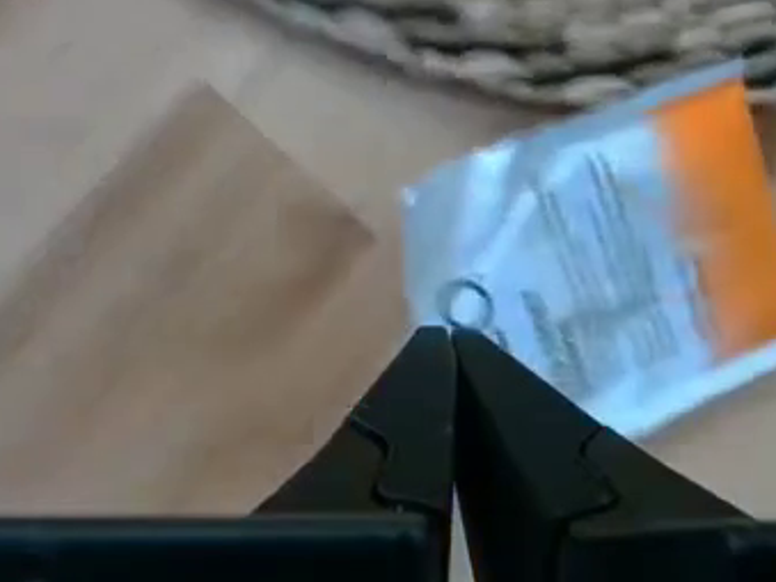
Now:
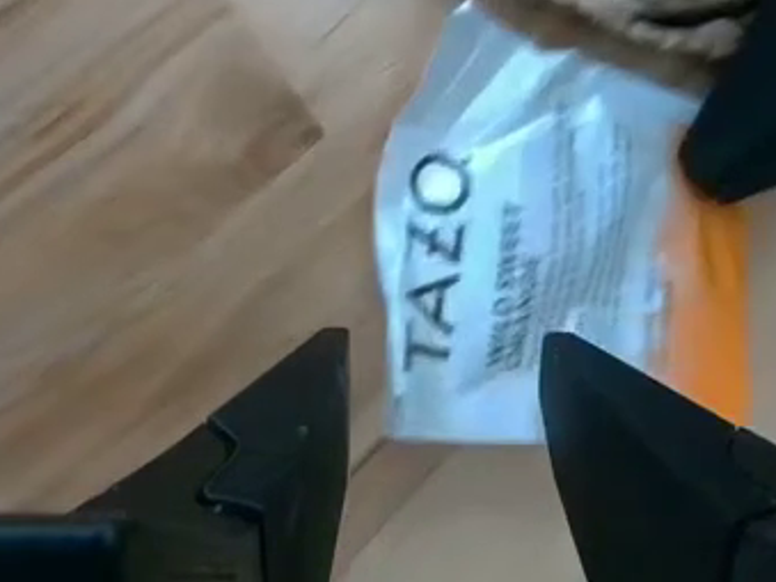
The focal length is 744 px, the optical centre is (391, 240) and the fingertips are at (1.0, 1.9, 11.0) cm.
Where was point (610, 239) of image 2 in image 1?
[623, 260]
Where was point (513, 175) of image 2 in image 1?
[519, 265]
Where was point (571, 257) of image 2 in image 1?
[592, 294]
